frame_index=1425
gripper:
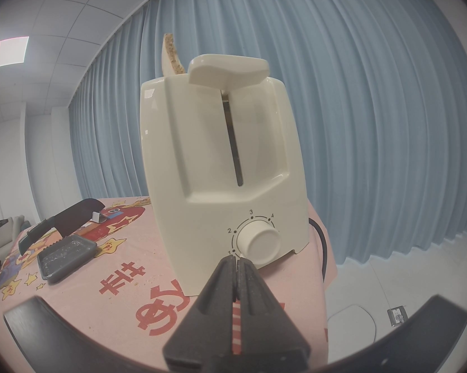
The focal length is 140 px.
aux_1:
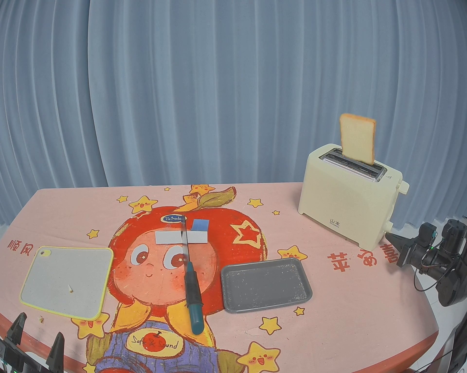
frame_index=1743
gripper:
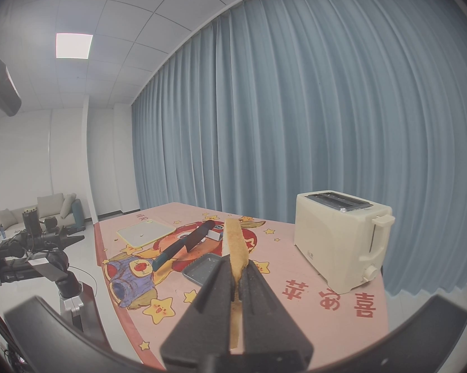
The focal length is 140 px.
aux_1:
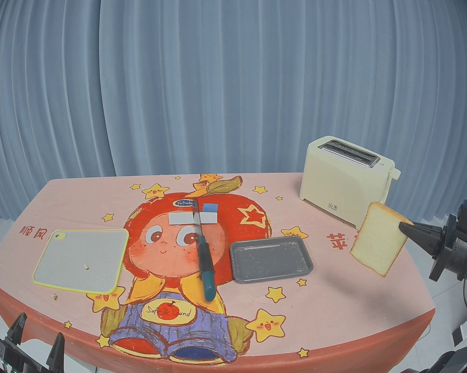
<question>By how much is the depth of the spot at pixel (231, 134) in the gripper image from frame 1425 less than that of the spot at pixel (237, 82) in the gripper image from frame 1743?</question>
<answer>103.5 cm</answer>
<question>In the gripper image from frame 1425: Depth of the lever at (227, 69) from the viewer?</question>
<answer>about 6.5 cm</answer>
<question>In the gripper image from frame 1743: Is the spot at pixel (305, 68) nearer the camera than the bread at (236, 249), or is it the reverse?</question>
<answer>the bread at (236, 249)</answer>
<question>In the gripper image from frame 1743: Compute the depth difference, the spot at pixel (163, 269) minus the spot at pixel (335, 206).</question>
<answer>about 8.4 cm</answer>
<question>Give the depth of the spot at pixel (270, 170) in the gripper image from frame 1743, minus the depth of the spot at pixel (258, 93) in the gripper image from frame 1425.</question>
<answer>101.0 cm</answer>
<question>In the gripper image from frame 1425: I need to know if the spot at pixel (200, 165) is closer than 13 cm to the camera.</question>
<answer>yep</answer>
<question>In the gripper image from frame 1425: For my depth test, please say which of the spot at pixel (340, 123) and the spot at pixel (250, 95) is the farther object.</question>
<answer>the spot at pixel (340, 123)</answer>
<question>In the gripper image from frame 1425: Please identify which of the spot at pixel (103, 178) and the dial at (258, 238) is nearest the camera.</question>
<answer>the dial at (258, 238)</answer>
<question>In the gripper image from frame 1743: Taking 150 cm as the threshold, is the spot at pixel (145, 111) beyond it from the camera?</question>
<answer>yep</answer>
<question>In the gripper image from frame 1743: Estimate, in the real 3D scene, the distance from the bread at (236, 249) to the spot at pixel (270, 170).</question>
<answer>about 107.1 cm</answer>
